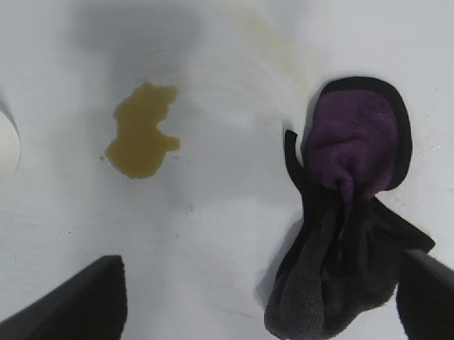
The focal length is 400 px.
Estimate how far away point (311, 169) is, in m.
0.258
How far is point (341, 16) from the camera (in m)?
0.260
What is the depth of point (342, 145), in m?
0.249
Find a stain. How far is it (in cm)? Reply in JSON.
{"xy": [143, 129], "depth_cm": 29.3}
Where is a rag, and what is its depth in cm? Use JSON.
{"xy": [345, 236], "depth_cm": 24.6}
